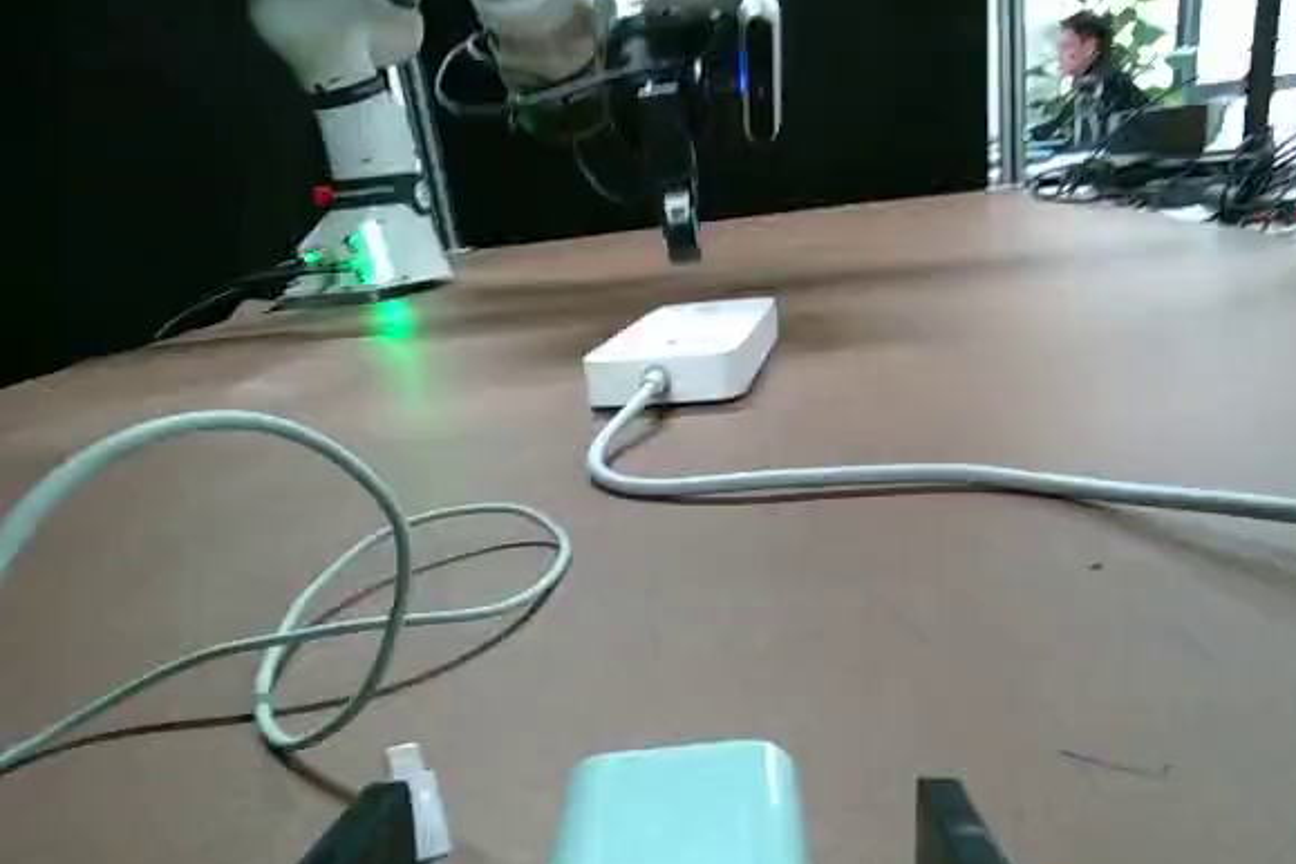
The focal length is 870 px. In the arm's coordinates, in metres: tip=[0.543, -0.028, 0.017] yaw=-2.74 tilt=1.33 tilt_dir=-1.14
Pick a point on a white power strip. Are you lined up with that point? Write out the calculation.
White power strip: pixel (708, 345)
Where the gripper would land, going straight down: (671, 788)
Offset right in the image ≈ 0.003 m
Offset up in the image ≈ 0.334 m
Image right, in the arm's axes = (cos(yaw), sin(yaw)) = (cos(-2.74), sin(-2.74)) = (-0.920, -0.391)
Image up, in the arm's axes = (-sin(yaw), cos(yaw)) = (0.391, -0.920)
Move = offset right × image right + offset up × image up = 0.003 × (-0.920, -0.391) + 0.334 × (0.391, -0.920) = (0.128, -0.308) m
Target = tip + move = (0.543, -0.028) + (0.128, -0.308) = (0.671, -0.336) m
Distance to move = √(0.128² + (-0.308)²) = 0.334 m
Lined up (within 0.02 m)? 0.334 ≥ 0.02, so no
